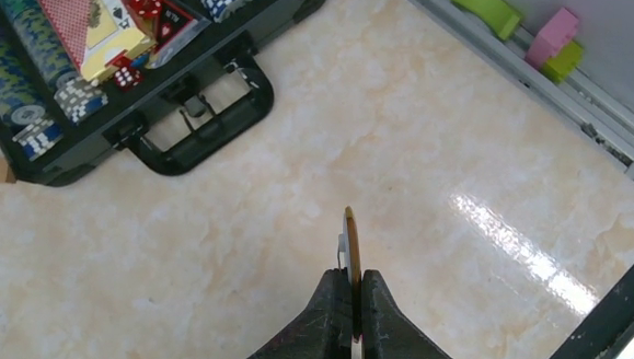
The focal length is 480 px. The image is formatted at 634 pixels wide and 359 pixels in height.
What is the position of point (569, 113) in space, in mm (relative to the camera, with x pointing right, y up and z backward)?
(237, 63, -425)

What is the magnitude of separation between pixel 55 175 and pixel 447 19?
1.298ft

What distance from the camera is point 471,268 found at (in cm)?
40.3

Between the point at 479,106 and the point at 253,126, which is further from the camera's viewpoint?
the point at 253,126

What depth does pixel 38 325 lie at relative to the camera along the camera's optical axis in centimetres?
48.3

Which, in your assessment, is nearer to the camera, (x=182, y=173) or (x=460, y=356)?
(x=460, y=356)

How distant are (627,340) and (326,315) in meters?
0.393

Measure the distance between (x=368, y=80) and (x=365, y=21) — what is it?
5.8cm

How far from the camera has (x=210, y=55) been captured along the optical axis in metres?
0.429

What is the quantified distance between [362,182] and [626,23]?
252 mm

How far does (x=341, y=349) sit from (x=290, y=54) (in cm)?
41.4

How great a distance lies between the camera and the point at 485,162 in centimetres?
41.5

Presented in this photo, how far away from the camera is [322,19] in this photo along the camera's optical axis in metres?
0.469

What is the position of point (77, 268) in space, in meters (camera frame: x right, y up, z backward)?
(-0.233, -0.088, -0.483)

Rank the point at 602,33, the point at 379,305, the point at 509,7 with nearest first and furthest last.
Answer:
the point at 379,305 < the point at 602,33 < the point at 509,7

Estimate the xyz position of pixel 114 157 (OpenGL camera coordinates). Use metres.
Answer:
(-0.198, 0.021, -0.493)

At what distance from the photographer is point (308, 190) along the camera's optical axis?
17.56 inches

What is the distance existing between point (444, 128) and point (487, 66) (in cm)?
7.0

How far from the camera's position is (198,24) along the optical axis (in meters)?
0.428

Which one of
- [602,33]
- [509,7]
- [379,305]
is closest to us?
[379,305]

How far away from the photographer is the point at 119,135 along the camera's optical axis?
1.470ft

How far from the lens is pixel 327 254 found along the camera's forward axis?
43.3 cm

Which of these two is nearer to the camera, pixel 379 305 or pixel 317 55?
pixel 379 305
